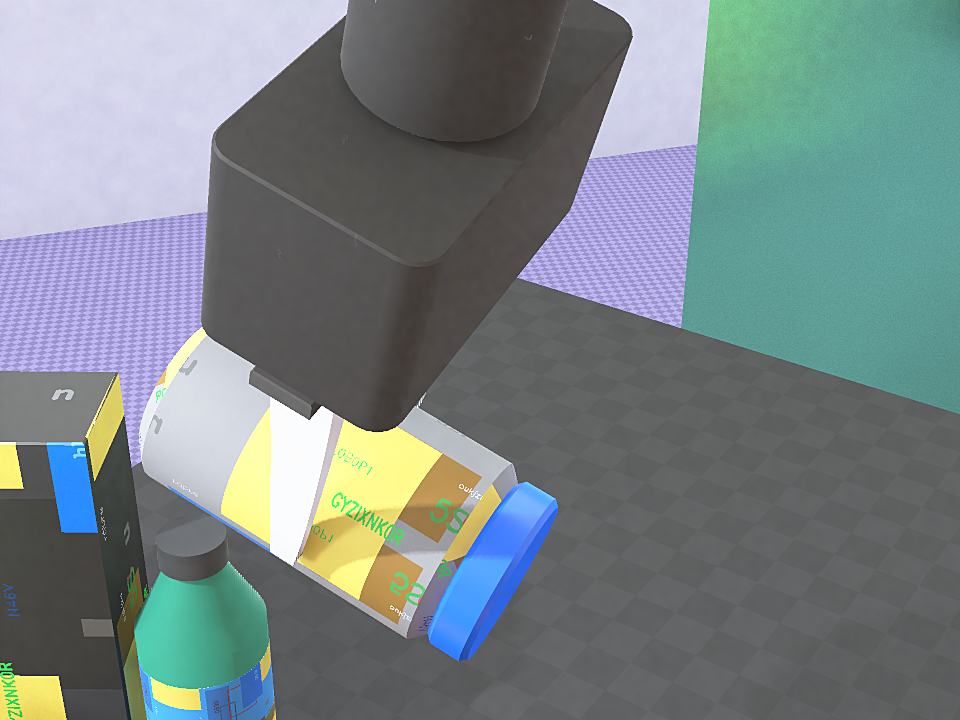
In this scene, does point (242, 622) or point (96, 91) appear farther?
point (96, 91)

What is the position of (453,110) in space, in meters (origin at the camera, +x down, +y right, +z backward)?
(-0.054, -0.006, -0.299)

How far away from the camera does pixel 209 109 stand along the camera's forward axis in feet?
10.42

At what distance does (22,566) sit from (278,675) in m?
0.19

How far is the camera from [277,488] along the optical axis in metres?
0.40

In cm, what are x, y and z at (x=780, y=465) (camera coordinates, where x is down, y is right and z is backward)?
(6.9, 19.8, -91.1)

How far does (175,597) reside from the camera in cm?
58.9

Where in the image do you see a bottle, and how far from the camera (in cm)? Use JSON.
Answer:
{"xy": [202, 631], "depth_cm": 58.9}

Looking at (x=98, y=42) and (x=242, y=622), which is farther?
(x=98, y=42)

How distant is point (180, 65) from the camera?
3.10 m

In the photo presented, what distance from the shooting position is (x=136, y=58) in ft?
10.04

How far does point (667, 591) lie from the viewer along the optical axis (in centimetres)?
79.6

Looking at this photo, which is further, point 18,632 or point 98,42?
point 98,42

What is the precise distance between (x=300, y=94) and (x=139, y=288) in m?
2.71

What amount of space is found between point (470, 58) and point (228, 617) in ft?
1.21

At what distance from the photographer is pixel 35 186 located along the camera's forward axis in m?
3.11

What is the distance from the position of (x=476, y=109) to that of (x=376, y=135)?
0.02 m

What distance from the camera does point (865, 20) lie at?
1473 mm
